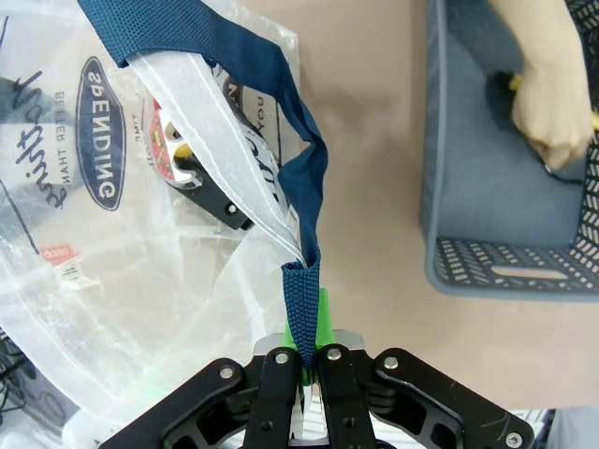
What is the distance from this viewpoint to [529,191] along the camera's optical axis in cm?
30.6

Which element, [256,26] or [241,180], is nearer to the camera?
[241,180]

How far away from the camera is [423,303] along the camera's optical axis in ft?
1.203

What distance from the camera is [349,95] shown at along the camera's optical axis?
0.331 m

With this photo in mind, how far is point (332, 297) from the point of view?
1.252ft

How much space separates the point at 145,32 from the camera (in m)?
0.075

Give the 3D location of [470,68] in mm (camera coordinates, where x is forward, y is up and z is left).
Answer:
(291, 171, -178)

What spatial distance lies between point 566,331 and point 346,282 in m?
0.326

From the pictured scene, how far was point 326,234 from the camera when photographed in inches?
14.45

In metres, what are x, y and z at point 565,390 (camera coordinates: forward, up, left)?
(0.358, -0.246, -0.412)

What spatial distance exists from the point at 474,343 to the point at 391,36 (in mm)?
375

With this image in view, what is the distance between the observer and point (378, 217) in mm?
355

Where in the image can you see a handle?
(299, 177)

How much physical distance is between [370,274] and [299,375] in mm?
280

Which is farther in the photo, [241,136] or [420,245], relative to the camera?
[420,245]

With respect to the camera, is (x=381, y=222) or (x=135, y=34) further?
(x=381, y=222)

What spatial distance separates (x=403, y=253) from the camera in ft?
1.175

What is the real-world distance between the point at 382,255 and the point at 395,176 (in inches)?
3.47
